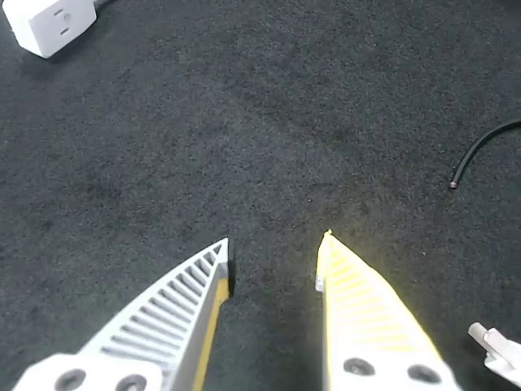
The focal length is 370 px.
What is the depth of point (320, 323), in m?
0.157
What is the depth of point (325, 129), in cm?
20.6
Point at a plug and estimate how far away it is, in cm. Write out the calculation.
Pixel: (496, 346)
Endpoints: (488, 368), (506, 338)
Size in the image = sqrt((506 - 488)^2 + (368 - 338)^2) = 35 px
True size ≈ 1.4 cm
Distance from the camera = focal length * true size / size in the image = 370 * 1.4 / 35 = 14.8 cm
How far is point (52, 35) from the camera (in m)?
0.205
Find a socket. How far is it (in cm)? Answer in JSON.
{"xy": [49, 24], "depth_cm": 19.9}
